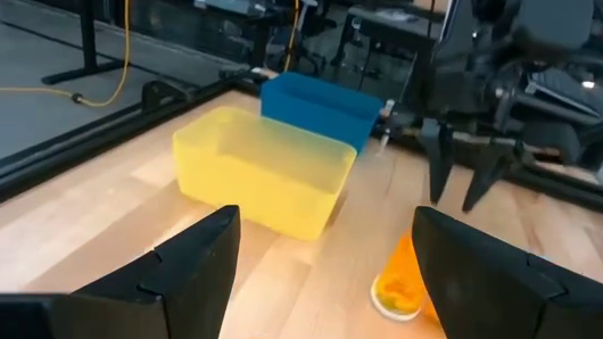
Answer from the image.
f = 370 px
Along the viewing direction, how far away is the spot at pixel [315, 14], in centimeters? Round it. Roughly 337 cm from the viewpoint.
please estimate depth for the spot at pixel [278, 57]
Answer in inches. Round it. 116 in from the camera.
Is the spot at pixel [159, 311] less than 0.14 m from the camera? yes
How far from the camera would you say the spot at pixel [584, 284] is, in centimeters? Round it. 6 cm.
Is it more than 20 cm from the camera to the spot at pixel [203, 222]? no
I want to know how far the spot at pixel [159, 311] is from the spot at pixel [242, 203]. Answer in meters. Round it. 0.34 m or so.
